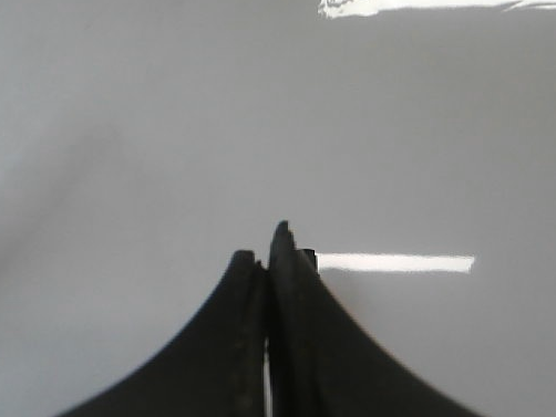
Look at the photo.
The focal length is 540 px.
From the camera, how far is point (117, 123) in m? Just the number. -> 0.468
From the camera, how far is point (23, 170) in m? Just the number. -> 0.461
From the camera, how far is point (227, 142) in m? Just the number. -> 0.467
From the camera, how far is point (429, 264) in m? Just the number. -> 0.453
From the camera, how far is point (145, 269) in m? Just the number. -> 0.450
